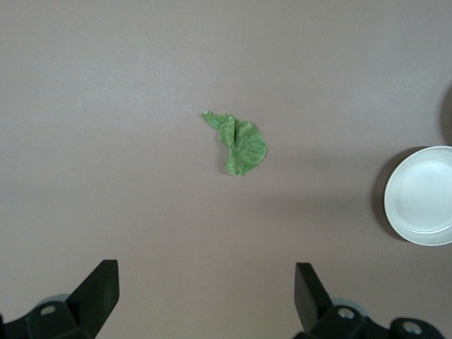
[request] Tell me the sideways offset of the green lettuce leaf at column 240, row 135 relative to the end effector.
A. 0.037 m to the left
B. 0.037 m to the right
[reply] B.
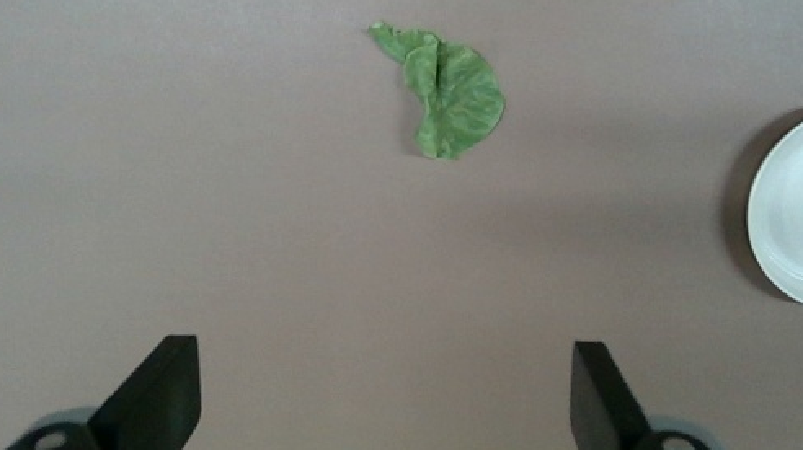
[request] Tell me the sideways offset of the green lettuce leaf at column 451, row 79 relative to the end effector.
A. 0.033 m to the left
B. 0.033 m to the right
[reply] B.
